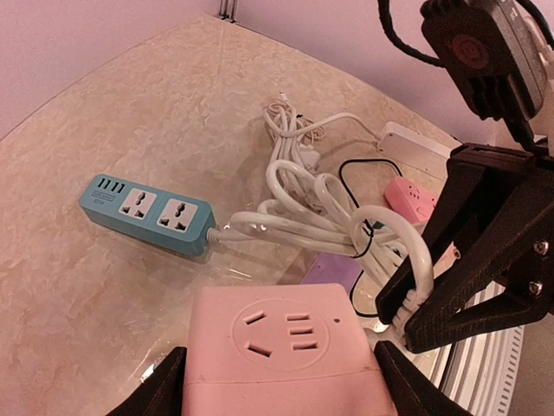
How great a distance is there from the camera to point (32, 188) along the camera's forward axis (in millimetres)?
319

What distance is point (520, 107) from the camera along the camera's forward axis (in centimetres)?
7.8

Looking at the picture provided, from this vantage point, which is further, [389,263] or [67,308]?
[67,308]

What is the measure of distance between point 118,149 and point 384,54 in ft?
1.857

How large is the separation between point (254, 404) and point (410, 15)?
672 mm

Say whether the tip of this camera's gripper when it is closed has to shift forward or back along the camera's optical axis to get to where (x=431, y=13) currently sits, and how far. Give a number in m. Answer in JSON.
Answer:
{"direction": "back", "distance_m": 0.017}

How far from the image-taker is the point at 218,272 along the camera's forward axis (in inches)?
12.80

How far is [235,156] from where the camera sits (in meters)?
0.414

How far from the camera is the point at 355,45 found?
24.17 inches

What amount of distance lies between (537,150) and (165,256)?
333 millimetres

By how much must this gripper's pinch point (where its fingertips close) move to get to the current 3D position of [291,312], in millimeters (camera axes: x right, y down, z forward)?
(3, -15, 6)

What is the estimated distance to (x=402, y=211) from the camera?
1.296 ft

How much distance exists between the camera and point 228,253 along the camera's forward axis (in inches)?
13.37

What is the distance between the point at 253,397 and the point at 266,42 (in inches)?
26.56

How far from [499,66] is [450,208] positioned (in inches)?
2.72

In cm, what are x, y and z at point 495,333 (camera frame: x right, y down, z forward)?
(32.3, 18.4, 34.7)

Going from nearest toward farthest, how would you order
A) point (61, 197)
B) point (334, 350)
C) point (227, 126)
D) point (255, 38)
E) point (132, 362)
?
point (334, 350) → point (132, 362) → point (61, 197) → point (227, 126) → point (255, 38)

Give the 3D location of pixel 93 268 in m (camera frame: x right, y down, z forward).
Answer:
(-0.205, 0.066, 0.293)

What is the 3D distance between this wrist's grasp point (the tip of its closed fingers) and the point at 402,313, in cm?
4.9

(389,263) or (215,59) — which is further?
(215,59)

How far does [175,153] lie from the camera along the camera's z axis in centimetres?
39.7

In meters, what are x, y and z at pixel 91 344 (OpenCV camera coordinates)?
(-0.190, 0.138, 0.251)

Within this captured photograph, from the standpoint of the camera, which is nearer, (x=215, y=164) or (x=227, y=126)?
(x=215, y=164)

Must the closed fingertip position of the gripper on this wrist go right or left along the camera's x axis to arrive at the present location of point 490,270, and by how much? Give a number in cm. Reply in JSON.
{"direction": "right", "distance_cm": 7.2}

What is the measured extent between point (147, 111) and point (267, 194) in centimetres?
23.2

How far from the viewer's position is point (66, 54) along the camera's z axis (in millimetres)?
381

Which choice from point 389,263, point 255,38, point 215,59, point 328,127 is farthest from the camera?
point 255,38
